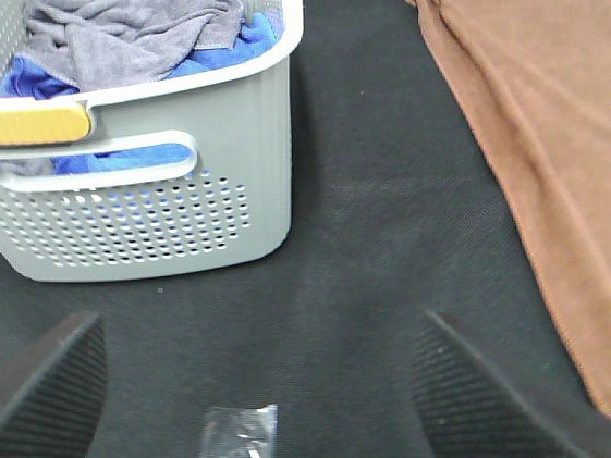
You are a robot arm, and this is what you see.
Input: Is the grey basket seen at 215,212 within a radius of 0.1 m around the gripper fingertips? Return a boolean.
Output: False
